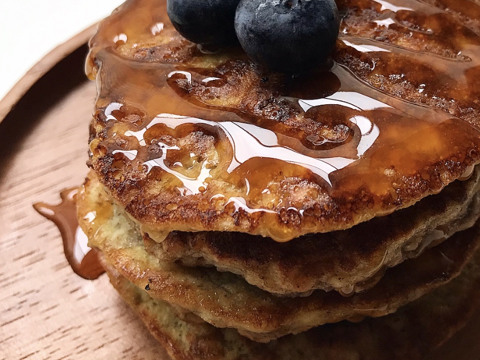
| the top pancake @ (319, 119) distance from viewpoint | 6.8 in |
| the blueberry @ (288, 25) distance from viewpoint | 6.7 in |
